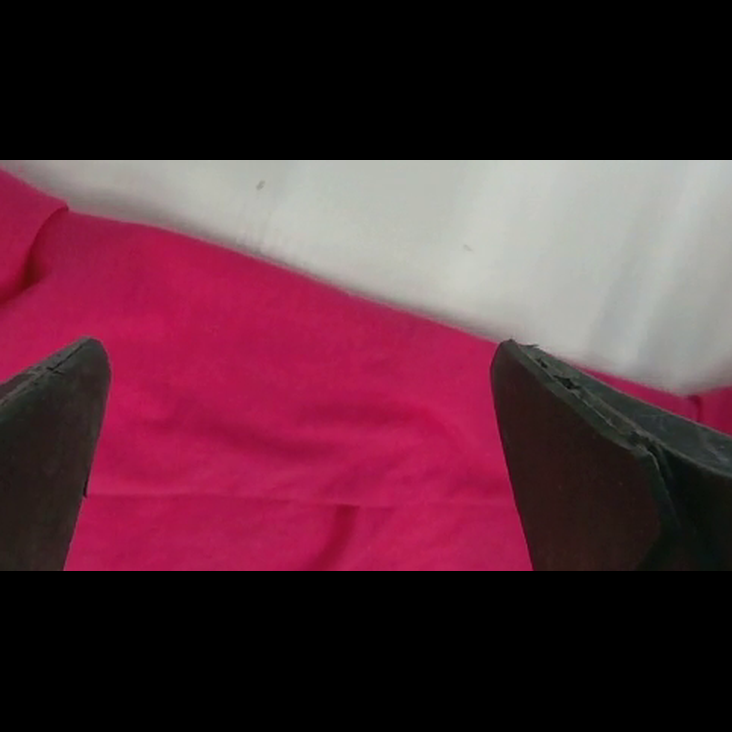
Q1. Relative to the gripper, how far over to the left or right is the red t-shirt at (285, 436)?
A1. 0.011 metres left, more or less.

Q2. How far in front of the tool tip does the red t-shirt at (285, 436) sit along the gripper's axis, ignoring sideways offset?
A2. Around 0.041 metres forward.

